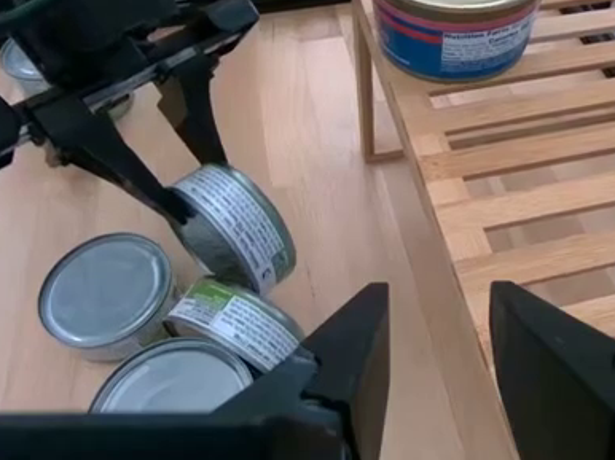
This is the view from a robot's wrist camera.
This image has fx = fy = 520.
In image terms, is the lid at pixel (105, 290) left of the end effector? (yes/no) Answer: Yes
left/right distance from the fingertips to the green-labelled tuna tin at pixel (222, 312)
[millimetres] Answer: 96 mm left
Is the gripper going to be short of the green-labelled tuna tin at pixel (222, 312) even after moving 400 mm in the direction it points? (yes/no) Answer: No
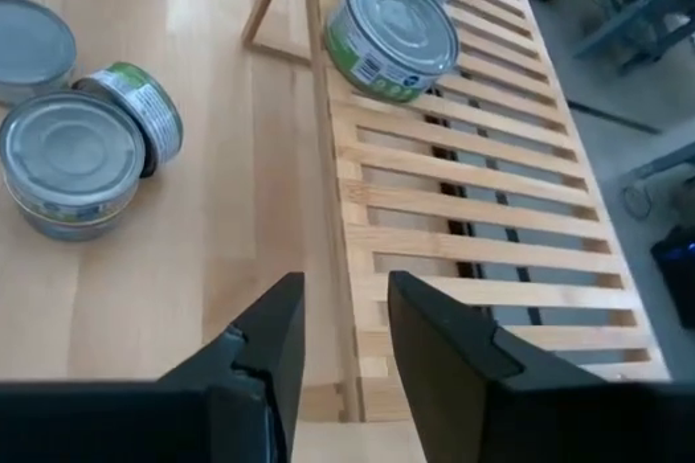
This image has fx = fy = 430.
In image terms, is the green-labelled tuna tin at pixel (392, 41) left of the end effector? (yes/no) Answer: No
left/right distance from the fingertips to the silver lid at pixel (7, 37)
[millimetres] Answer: 237 mm left
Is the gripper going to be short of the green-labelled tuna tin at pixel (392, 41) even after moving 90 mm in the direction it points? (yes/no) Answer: Yes
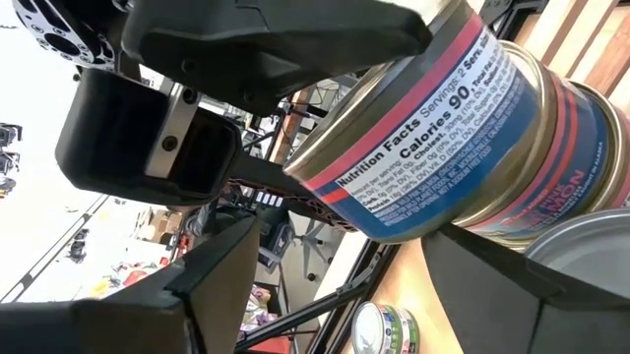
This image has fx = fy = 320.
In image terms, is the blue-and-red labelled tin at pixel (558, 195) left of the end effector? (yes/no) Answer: No
